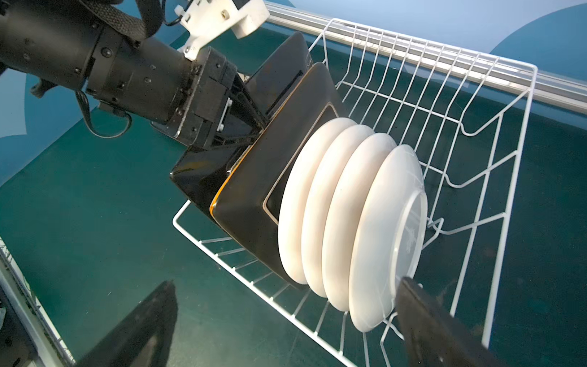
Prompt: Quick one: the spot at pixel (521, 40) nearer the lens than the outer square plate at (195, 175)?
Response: No.

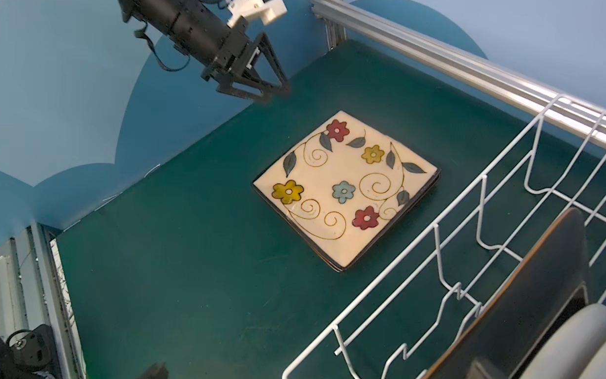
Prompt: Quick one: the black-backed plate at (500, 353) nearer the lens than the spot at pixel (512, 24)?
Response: Yes.

